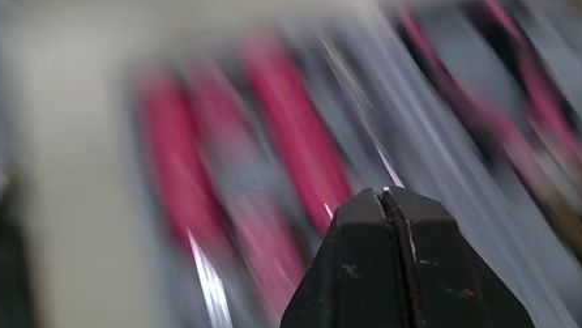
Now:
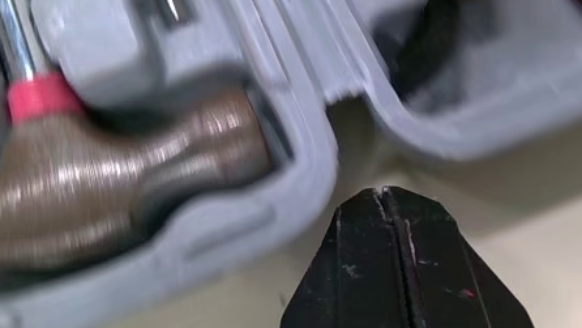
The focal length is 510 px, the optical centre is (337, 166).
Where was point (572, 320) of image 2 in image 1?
out of view
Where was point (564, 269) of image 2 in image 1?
out of view
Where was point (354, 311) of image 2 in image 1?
on the gripper
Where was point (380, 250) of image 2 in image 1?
on the gripper
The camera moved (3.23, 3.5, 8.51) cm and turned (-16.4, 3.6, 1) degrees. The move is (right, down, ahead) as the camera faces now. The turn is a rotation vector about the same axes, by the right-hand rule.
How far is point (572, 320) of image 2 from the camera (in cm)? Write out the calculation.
Match in image 1: out of view, so can't triangulate
Depth ≈ 9.4 cm
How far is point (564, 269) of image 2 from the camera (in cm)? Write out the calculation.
Match in image 1: out of view, so can't triangulate
Depth ≈ 9.6 cm
